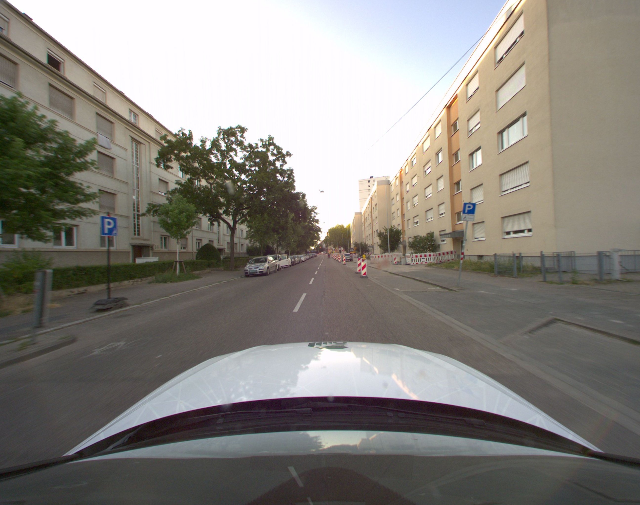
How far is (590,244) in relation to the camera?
11677 millimetres

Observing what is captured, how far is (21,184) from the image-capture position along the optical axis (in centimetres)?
663

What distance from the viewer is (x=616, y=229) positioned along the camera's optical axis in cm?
1160

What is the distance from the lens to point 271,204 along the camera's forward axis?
64.1 ft

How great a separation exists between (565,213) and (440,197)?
1378 cm

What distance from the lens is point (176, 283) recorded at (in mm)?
13868

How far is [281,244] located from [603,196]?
142 ft

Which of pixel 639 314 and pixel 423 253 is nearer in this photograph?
pixel 639 314

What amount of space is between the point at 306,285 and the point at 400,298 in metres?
5.12

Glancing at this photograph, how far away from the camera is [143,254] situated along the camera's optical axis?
77.5 ft

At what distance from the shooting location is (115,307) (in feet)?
24.4

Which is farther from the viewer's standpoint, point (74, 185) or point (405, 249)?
point (405, 249)

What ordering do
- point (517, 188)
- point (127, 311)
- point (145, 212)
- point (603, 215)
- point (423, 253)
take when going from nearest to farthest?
point (127, 311) < point (603, 215) < point (517, 188) < point (145, 212) < point (423, 253)

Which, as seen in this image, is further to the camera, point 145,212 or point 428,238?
point 428,238

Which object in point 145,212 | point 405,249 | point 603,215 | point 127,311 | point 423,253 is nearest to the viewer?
point 127,311

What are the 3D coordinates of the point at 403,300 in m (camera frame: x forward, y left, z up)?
(7.46, -2.47, -1.54)

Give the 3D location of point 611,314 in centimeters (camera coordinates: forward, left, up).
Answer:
(491, -588, -129)

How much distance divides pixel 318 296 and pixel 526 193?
13509 mm

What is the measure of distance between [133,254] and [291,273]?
15740mm

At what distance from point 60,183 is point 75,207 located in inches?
56.9

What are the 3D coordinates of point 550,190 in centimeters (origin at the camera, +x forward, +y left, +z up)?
(1201, -1134, 298)

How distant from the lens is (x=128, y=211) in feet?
70.8

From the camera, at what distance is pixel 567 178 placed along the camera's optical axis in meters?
11.8
